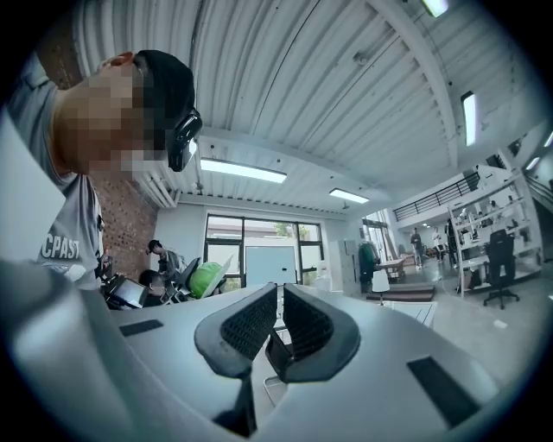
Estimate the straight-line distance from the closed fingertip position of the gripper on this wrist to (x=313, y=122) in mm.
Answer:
1856

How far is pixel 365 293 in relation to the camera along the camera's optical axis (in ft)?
11.042

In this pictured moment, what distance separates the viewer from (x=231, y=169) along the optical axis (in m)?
1.639

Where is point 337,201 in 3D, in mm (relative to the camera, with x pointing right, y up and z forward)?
(1781, 551, 3596)

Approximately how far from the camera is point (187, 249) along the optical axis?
8.576ft

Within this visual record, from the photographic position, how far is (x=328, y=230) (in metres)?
4.318

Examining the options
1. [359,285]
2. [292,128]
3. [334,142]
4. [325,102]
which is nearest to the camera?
[325,102]

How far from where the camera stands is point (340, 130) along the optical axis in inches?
57.29

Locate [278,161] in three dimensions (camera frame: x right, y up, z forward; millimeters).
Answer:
(37, 965, 2043)

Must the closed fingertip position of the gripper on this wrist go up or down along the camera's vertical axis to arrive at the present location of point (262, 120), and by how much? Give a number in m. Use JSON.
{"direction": "up", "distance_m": 1.254}

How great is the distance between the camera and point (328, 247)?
4.014 metres

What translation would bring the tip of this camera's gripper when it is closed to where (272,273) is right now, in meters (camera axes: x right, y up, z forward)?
(-0.077, -1.121, 2.674)

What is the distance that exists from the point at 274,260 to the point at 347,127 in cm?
279.9

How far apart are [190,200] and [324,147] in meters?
2.986

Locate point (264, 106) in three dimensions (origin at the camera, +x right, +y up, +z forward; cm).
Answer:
(-12.8, 125.7, 117.1)

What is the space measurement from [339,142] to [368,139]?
471 millimetres

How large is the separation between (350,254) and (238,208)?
363.4 cm

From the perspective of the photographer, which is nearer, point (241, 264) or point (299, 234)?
point (241, 264)

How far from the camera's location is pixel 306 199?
3.428 m

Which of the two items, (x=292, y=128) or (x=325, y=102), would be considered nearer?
(x=325, y=102)

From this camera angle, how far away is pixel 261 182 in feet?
8.548

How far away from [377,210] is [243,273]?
4.494 m

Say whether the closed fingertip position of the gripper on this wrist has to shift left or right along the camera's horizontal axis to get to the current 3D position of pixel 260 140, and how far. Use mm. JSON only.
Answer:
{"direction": "left", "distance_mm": 202}

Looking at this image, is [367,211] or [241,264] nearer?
[241,264]

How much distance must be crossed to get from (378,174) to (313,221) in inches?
96.14

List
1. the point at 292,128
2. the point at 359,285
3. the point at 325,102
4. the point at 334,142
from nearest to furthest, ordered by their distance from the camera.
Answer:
the point at 325,102 < the point at 292,128 < the point at 334,142 < the point at 359,285

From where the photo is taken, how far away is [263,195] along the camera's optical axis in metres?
3.112
